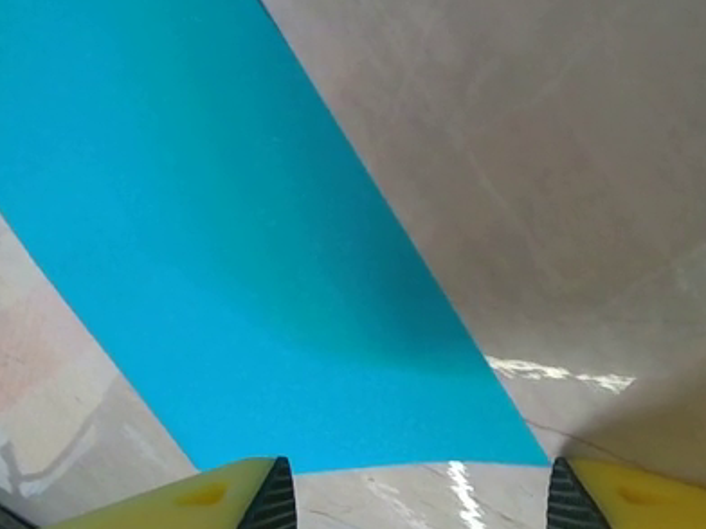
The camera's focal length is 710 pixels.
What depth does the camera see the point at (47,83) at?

About 11.1 cm.

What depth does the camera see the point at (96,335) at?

About 16.8 cm.

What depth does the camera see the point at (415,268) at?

About 8.5 cm.

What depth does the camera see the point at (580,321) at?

About 7.4 cm.

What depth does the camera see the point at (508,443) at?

About 9.5 cm.

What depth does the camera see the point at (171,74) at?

About 9.1 cm.

